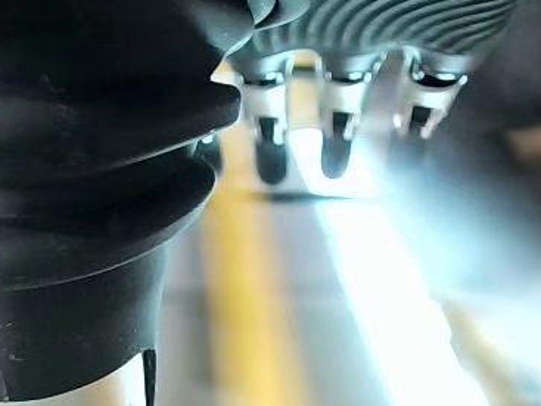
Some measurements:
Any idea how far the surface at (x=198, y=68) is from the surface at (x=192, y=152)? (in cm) Approx. 1.8 centimeters.
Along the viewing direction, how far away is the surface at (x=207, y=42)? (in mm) Approx. 64 millimeters.
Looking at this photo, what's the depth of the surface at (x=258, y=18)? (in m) Approx. 0.073 meters.
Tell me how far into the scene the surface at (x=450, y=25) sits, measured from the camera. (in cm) Approx. 10.5 centimeters.
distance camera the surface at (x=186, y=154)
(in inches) Approx. 3.0 inches.
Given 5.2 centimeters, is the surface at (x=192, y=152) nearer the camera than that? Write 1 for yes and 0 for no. 0
